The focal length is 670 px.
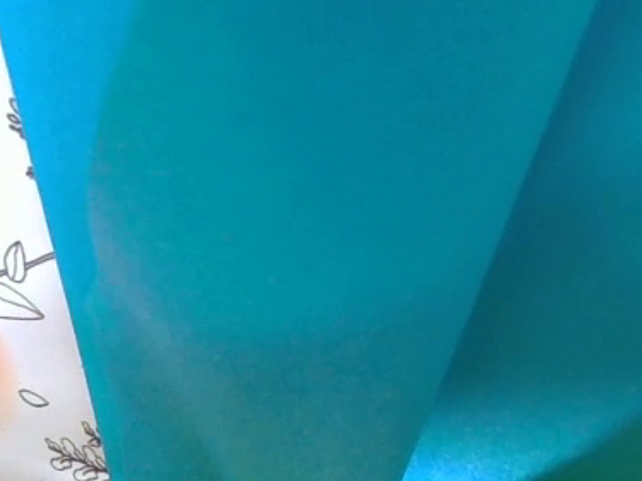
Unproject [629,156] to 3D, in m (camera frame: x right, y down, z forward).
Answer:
(0.028, -0.008, 0.059)

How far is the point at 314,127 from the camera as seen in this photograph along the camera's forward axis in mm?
67

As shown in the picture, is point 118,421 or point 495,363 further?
point 118,421

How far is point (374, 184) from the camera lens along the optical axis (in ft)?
0.220

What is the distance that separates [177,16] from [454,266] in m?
0.037

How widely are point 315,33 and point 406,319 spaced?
3.1cm

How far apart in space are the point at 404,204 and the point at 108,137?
0.034 meters

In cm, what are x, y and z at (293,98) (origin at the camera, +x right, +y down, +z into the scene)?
(-0.3, -1.4, 6.7)

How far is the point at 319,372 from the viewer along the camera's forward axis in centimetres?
7.8

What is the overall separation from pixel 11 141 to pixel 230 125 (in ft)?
0.097

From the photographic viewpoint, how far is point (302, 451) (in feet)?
0.275

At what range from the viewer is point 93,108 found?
7.6 cm

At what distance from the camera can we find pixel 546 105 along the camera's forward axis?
0.060 m

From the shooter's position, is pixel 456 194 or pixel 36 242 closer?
pixel 456 194

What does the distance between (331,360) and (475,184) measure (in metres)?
0.027

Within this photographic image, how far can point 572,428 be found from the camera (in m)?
0.072

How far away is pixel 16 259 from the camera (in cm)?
8.9

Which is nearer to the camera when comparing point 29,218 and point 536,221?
point 536,221

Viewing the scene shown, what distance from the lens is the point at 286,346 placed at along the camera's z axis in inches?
3.07

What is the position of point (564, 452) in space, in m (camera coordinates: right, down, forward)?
(0.028, 0.024, 0.073)

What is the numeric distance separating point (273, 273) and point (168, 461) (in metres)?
0.038
